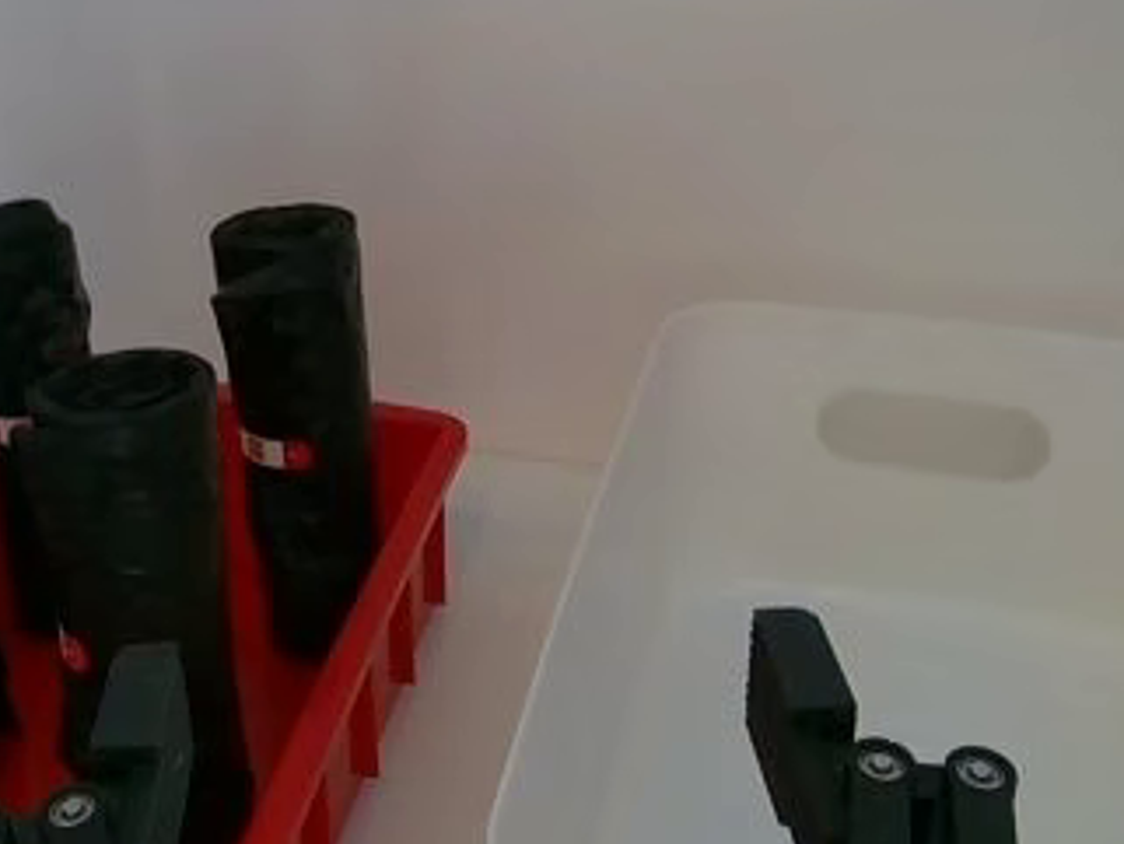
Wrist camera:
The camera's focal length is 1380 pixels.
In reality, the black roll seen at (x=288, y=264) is 1.6 inches wide.
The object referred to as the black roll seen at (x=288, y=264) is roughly 6.2 inches long.
